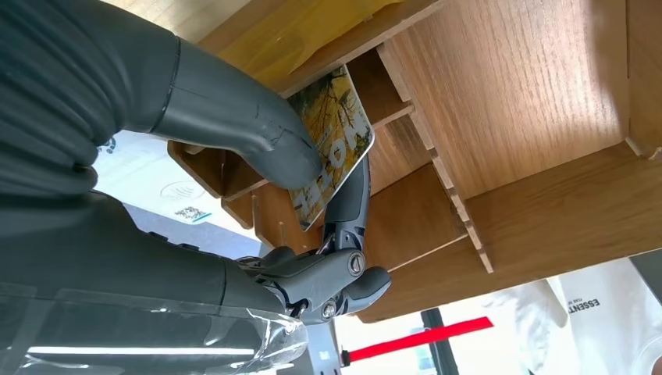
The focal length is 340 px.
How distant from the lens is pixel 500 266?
22.7cm

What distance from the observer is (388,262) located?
227 millimetres

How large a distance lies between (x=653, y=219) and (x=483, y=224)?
0.304 feet

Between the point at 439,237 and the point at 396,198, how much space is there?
42mm

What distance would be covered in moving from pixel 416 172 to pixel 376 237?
0.05 metres

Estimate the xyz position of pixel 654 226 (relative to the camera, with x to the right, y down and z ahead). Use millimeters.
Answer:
(191, 21, 196)

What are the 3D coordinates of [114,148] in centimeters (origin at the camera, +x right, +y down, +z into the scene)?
(-13.0, -2.6, 20.1)

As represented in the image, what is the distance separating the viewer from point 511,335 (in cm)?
81.4

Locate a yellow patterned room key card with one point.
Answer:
[332, 145]

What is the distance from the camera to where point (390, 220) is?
0.24m

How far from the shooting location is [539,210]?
0.23 m

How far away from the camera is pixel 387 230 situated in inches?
9.25

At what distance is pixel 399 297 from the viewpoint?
0.829 ft

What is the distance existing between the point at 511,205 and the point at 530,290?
0.70m

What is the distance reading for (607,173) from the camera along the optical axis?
218 mm
